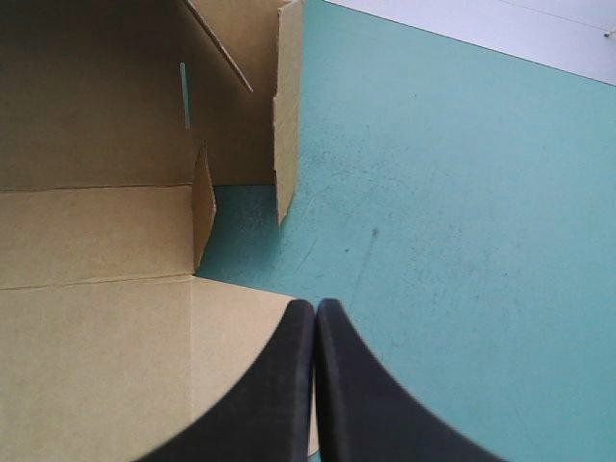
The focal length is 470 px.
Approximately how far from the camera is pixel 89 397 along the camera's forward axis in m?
0.354

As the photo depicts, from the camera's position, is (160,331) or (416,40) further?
(416,40)

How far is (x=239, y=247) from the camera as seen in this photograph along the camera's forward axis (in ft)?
1.455

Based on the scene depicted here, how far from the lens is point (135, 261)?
0.419 m

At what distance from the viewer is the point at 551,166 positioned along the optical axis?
1.835 ft

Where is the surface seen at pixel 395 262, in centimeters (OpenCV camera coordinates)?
(8.5, 5.2, 45.9)

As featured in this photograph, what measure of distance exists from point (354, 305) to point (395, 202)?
12.8 centimetres

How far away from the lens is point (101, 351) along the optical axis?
37.4cm

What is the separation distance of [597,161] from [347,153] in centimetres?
30.5

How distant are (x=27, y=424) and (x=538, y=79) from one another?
681mm

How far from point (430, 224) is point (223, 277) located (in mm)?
217

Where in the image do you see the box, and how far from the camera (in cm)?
(96, 319), 38.7 cm

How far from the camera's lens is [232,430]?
66 millimetres

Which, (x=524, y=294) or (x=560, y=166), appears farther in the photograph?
(x=560, y=166)

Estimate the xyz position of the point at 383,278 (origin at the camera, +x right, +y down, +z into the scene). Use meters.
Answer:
(0.072, 0.066, 0.447)

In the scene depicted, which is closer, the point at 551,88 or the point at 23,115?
the point at 23,115

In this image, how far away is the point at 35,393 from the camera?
350 millimetres

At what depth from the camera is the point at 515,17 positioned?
6.574ft
